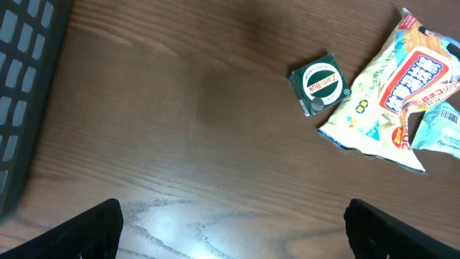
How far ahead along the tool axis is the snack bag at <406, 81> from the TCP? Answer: around 217 mm
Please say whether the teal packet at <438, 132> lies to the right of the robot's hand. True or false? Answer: true
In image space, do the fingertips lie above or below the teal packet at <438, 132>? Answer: below
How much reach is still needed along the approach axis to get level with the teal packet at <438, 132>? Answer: around 239 mm
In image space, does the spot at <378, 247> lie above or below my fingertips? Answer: below
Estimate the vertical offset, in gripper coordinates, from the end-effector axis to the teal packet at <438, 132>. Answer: 82 mm down
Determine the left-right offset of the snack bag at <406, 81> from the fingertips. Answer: 220 mm right
